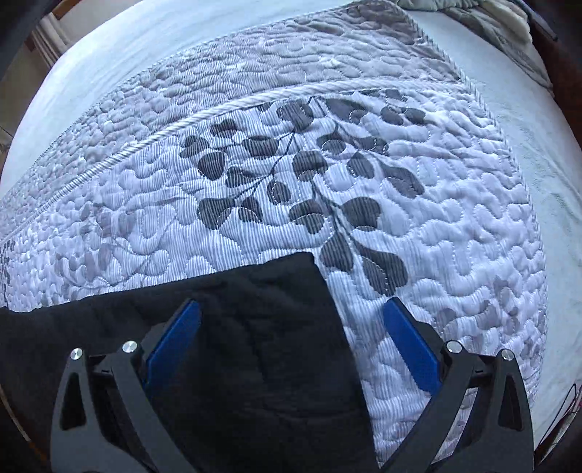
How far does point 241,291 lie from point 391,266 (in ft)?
0.281

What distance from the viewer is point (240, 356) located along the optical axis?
10.9 centimetres

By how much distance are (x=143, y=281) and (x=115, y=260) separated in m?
0.037

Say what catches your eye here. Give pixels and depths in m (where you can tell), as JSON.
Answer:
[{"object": "rumpled grey duvet", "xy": [491, 18]}, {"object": "pant leg", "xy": [254, 327], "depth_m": 0.113}, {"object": "quilt", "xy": [308, 164], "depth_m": 0.137}]

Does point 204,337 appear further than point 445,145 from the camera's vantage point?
No

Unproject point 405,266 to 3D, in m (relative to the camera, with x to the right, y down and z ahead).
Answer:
(0.065, 0.015, 0.117)

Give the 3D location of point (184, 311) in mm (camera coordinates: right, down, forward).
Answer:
(-54, 36, 98)

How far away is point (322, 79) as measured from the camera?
0.513 ft

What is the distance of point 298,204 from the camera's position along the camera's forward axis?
131 mm

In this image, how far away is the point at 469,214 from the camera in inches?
4.74

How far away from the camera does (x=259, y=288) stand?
0.118 m

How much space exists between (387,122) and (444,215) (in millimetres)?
80

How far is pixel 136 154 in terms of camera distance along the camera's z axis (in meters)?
0.156

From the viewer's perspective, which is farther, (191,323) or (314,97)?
(314,97)

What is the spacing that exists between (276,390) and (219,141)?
0.546 ft

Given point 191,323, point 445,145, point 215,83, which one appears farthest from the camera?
point 215,83

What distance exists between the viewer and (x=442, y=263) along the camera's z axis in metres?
0.116

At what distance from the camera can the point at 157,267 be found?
12.9 cm
